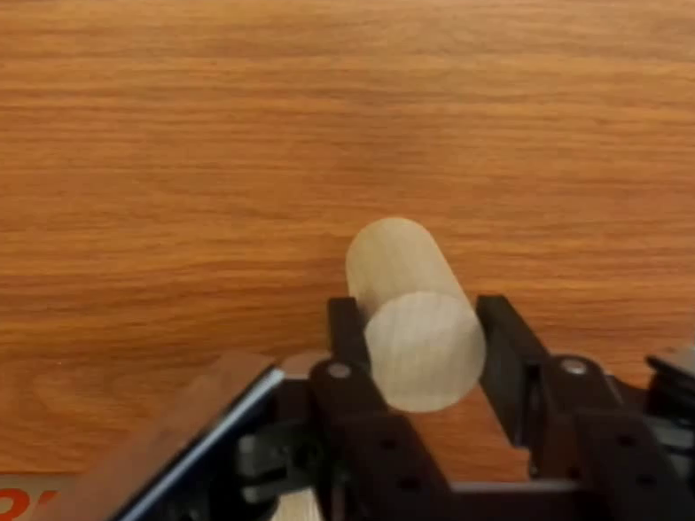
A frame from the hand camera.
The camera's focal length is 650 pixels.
1. Would you say pixel <250, 291> sits under 47 cm away from the camera?
A) Yes B) No
A
2. Would you say pixel <481, 374> sits under 30 cm away from the camera?
A) Yes B) No
A
3. Would you say pixel <235, 200> sits under 50 cm away from the camera?
A) No B) Yes
B
